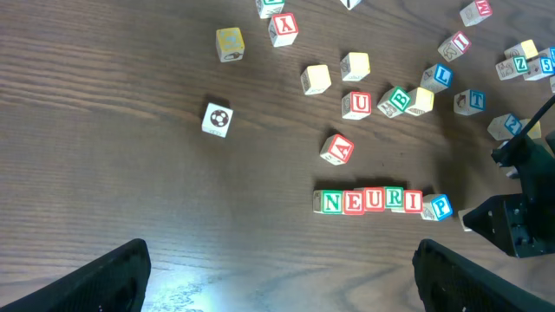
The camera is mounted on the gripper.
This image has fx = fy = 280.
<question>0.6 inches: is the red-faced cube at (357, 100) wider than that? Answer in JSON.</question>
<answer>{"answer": true}</answer>
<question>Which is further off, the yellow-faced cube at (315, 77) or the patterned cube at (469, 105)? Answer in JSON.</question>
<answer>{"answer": "patterned cube"}</answer>
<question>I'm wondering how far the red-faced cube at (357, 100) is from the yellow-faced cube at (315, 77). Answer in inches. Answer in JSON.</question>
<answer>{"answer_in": 2.6}</answer>
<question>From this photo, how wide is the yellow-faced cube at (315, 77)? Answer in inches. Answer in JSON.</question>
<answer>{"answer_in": 1.5}</answer>
